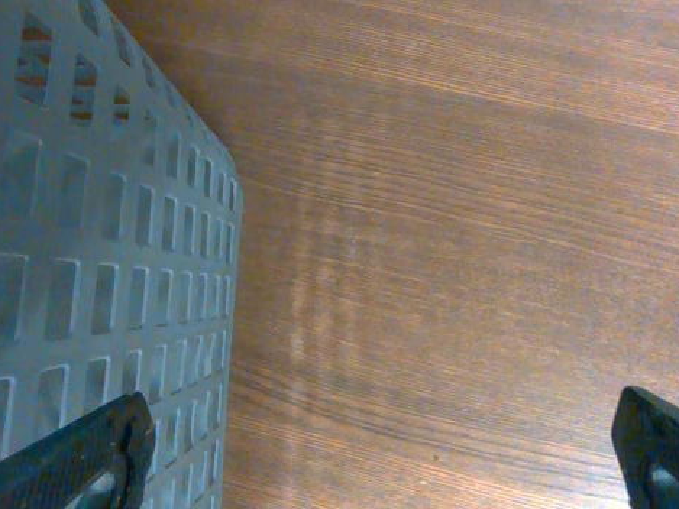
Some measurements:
Checking alignment with the grey perforated bin at (81, 305): does the arm go left or right? Reply in plain English. The grey perforated bin at (81, 305) is positioned to the gripper's left.
How far does the hand have to reach forward to get level with the grey perforated bin at (81, 305)? Give it in meters. Reply in plain English. Looking down the gripper's axis, the fingertips are behind the grey perforated bin at (81, 305) by 0.069 m.
